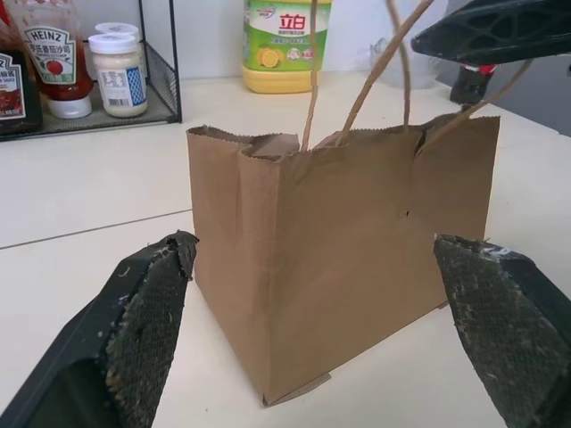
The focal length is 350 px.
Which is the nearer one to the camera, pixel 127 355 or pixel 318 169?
pixel 127 355

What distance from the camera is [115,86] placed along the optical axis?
18.79 inches

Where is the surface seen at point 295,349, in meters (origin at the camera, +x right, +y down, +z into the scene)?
(0.006, 0.074, 0.190)

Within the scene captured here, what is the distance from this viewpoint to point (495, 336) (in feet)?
0.24

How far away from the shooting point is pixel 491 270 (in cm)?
7.5

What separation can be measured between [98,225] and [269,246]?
0.24 meters

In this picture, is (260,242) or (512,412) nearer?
(512,412)

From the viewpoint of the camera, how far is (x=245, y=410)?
19.8cm

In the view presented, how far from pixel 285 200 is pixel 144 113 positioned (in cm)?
45.6

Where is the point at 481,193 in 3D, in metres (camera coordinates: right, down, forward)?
(0.133, -0.014, 0.234)

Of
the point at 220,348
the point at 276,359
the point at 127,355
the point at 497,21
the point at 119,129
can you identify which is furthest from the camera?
the point at 119,129

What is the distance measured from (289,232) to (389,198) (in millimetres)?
63

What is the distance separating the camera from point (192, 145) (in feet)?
0.67

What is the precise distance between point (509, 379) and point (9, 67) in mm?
533

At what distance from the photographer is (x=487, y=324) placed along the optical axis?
0.248 feet

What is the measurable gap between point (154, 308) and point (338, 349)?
0.547 ft

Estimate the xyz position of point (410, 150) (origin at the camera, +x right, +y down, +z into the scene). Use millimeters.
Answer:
(67, -34, 185)

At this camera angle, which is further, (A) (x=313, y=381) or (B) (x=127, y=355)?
(A) (x=313, y=381)

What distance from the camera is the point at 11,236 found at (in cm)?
30.0

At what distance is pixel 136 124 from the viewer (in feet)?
1.64

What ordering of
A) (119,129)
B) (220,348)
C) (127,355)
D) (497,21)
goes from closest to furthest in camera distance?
(127,355)
(497,21)
(220,348)
(119,129)

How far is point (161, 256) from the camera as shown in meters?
0.08

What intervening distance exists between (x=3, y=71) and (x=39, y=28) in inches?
2.93
